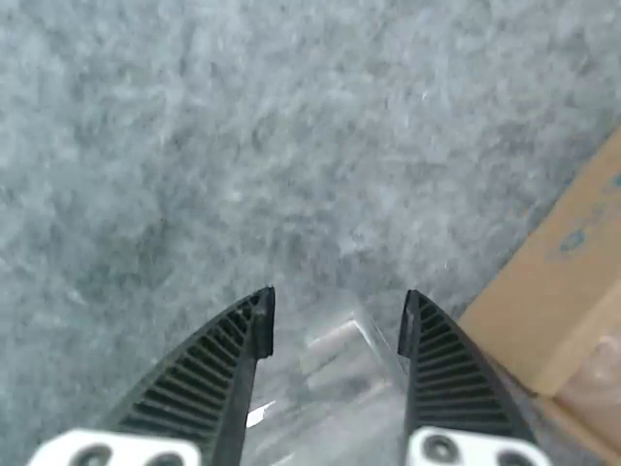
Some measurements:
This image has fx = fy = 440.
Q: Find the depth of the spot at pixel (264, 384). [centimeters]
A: 14.8 cm
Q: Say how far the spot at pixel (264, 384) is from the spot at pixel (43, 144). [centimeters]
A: 10.9 cm
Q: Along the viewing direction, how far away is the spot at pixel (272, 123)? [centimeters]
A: 14.5 cm
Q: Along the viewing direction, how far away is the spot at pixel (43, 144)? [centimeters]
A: 14.6 cm
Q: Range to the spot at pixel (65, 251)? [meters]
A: 0.146 m
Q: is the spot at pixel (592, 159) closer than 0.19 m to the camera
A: Yes
